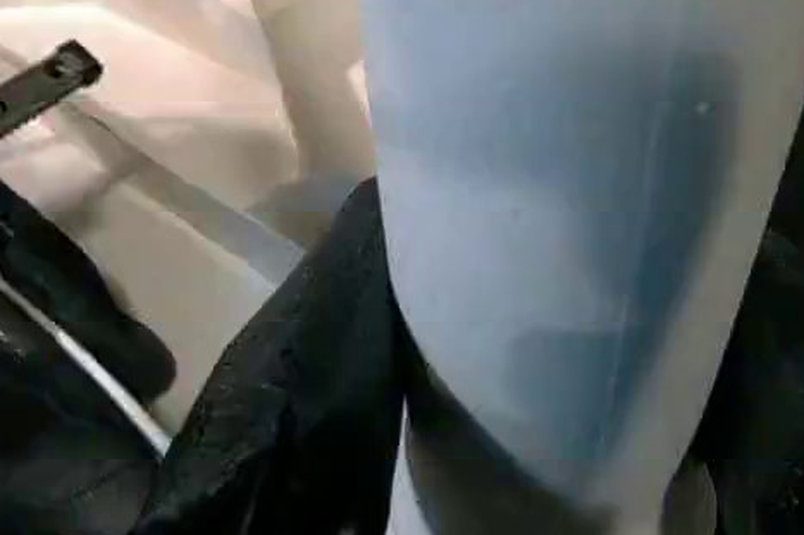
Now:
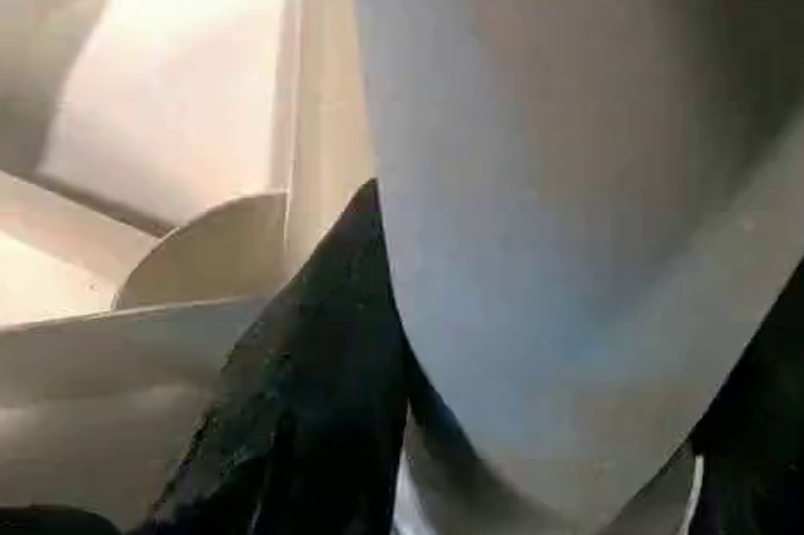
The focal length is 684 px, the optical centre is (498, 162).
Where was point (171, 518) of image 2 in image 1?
on the gripper
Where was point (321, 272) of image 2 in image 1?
on the gripper
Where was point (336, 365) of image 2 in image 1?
on the gripper
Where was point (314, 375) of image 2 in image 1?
on the gripper
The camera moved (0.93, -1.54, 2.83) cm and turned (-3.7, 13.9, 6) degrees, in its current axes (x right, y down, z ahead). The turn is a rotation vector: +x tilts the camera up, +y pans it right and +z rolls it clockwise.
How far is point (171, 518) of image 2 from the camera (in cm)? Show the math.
Same point in image 1: it moves with the camera, so can't triangulate
Estimated depth ≈ 5.2 cm
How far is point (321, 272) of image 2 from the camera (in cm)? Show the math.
Same point in image 1: it moves with the camera, so can't triangulate
Estimated depth ≈ 7.5 cm
